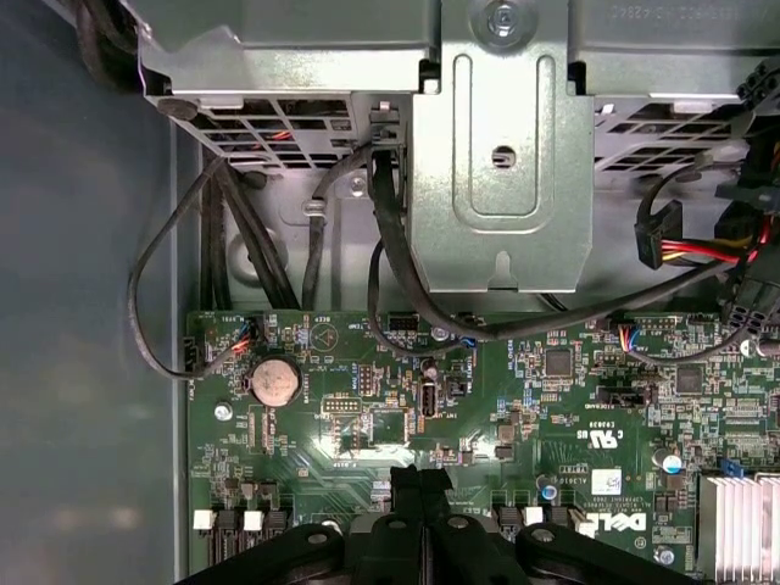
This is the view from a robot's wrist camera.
the round coin battery at (276, 379) grip opening ... 2 cm
